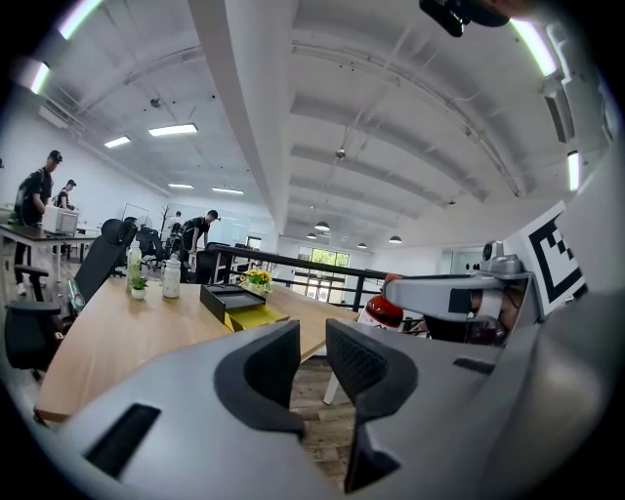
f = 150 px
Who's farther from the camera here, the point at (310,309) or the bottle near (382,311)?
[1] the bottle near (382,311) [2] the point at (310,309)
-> 2
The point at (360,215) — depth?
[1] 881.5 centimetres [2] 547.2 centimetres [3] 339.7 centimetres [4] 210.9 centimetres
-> 2
